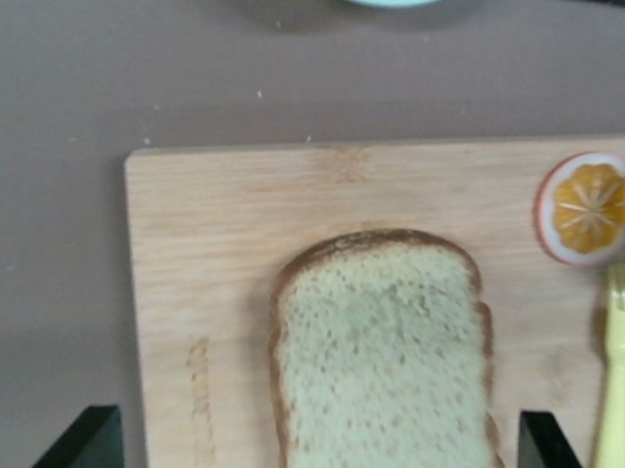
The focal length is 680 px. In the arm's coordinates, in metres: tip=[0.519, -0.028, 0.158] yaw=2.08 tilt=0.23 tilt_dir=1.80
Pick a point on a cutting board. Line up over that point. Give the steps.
Cutting board: pixel (220, 217)
Where the gripper would land: (270, 251)
Gap right in the image ≈ -0.021 m
Gap up in the image ≈ 0.018 m
Image right, in the arm's axes = (cos(yaw), sin(yaw)) = (cos(2.08), sin(2.08)) = (-0.487, 0.873)
Image up, in the arm's axes = (-sin(yaw), cos(yaw)) = (-0.873, -0.487)
Move = gap right × image right + gap up × image up = -0.021 × (-0.487, 0.873) + 0.018 × (-0.873, -0.487) = (-0.005, -0.027) m
Goal = tip + move = (0.519, -0.028) + (-0.005, -0.027) = (0.514, -0.055) m
Distance to move = √((-0.005)² + (-0.027)²) = 0.027 m
Lined up already (within 0.02 m)? 0.027 ≥ 0.02, so no
